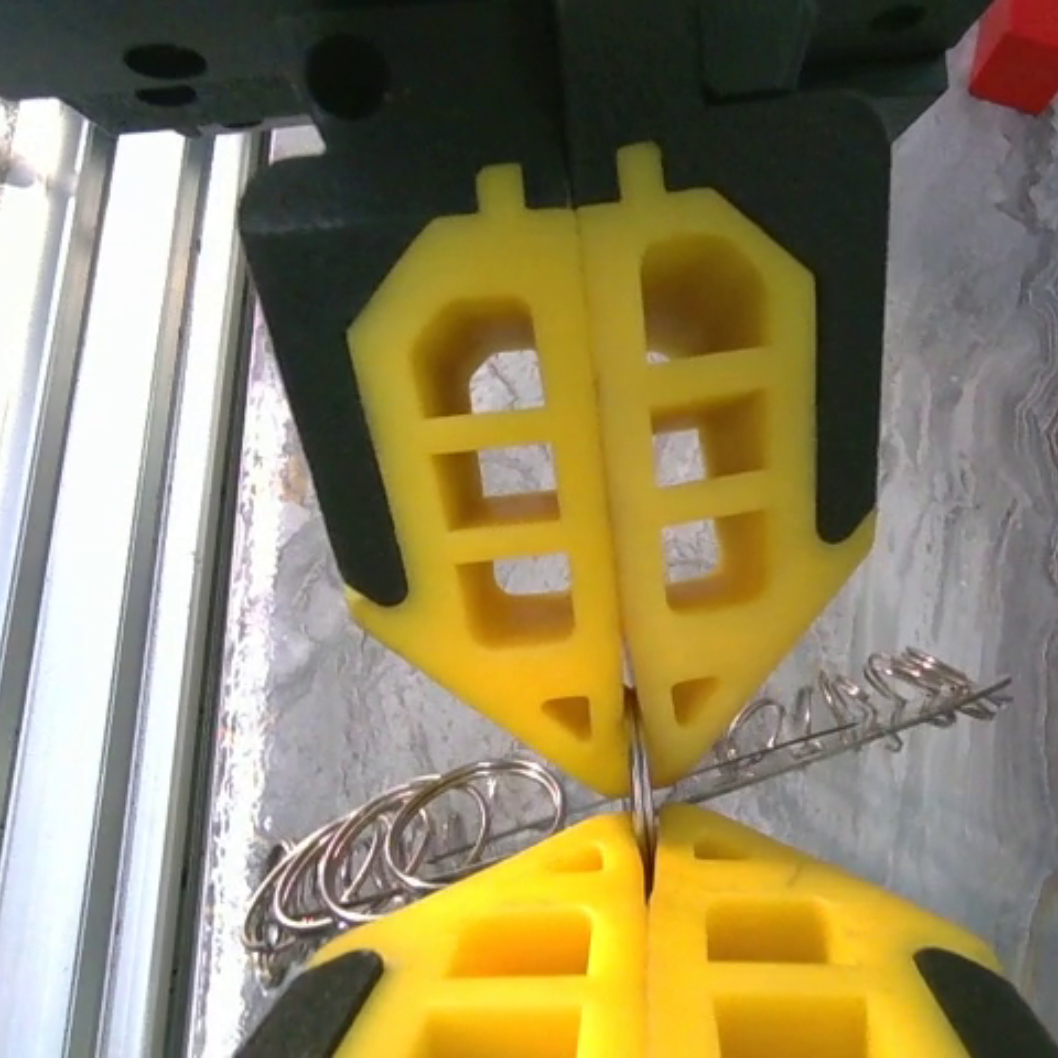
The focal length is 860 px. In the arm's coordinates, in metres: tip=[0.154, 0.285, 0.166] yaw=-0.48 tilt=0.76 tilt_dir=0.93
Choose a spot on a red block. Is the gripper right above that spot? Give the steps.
Red block: at (1034, 42)
Where the gripper would land: (565, 823)
Offset right in the image ≈ 0.156 m
Offset up in the image ≈ 0.253 m
Image right, in the arm's axes = (cos(yaw), sin(yaw)) = (cos(-0.48), sin(-0.48)) = (0.887, -0.462)
Image up, in the arm's axes = (-sin(yaw), cos(yaw)) = (0.462, 0.887)
Move = offset right × image right + offset up × image up = 0.156 × (0.887, -0.462) + 0.253 × (0.462, 0.887) = (0.255, 0.152) m
New position = tip + move = (0.154, 0.285) + (0.255, 0.152) = (0.409, 0.437) m
Distance to move = √(0.255² + 0.152²) = 0.297 m
Lined up (within 0.02 m)? 0.297 ≥ 0.02, so no
